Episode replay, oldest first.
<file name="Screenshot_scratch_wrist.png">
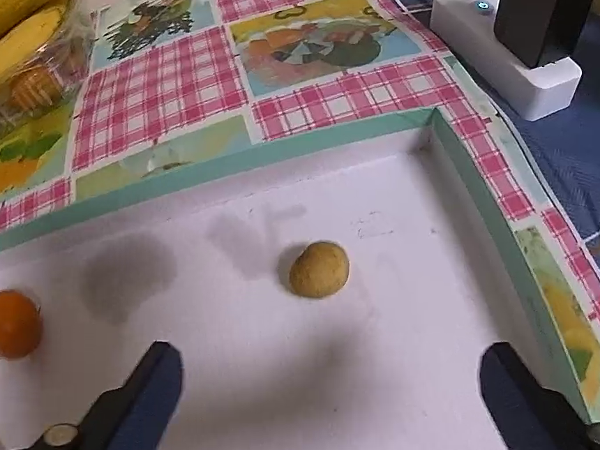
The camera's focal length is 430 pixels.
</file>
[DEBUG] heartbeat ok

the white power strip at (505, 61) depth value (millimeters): 229
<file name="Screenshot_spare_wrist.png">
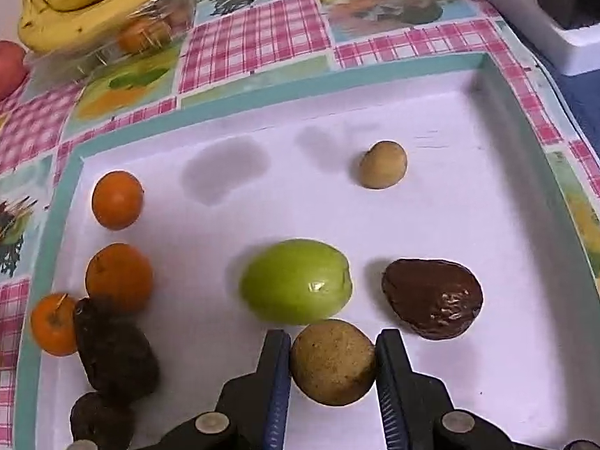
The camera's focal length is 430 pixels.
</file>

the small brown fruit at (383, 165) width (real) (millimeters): 27
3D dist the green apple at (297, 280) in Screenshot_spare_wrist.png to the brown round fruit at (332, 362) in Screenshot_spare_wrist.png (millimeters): 71
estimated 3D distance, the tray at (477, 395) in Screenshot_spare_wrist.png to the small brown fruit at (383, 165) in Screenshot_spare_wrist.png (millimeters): 121
